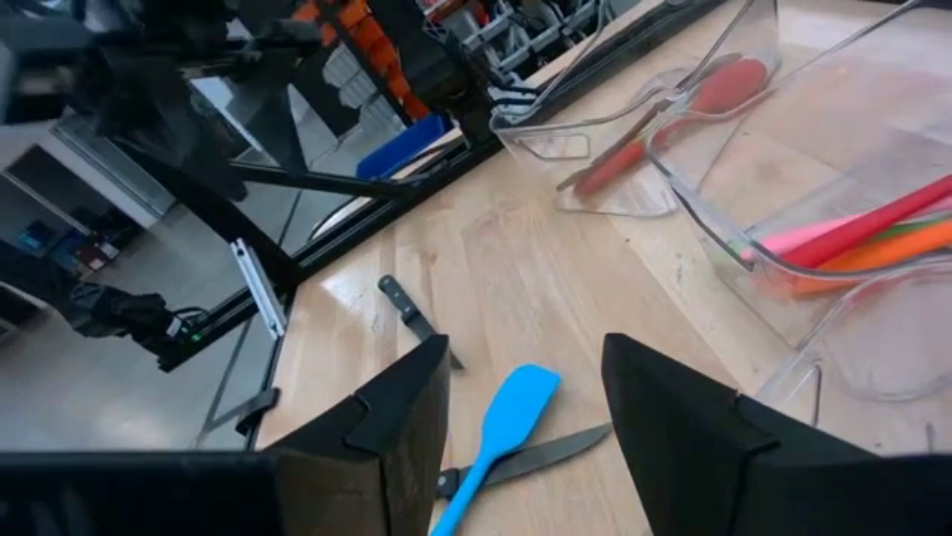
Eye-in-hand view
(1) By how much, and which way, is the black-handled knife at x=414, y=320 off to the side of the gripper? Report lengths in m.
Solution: From here, 0.075 meters left.
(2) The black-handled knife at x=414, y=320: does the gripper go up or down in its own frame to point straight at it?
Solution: It's down in the gripper's frame.
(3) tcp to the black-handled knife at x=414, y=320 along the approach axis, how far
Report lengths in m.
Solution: 0.330 meters or so.
